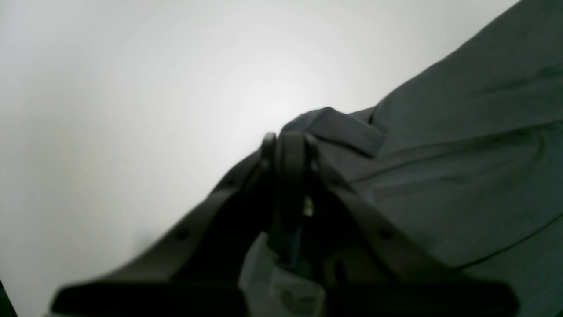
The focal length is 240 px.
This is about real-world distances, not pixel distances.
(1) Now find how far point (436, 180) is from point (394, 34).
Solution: 4.5 in or so.
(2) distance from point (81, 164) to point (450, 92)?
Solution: Close to 11.2 in.
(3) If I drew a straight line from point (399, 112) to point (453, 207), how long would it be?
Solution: Roughly 3.1 in in a straight line.
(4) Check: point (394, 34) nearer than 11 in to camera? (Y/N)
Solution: Y.
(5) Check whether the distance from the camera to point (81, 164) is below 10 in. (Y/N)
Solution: Y.
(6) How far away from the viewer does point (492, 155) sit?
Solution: Somewhere near 6.8 in.
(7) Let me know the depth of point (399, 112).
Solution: Looks like 6.6 in.
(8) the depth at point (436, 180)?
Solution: 6.6 in, roughly.
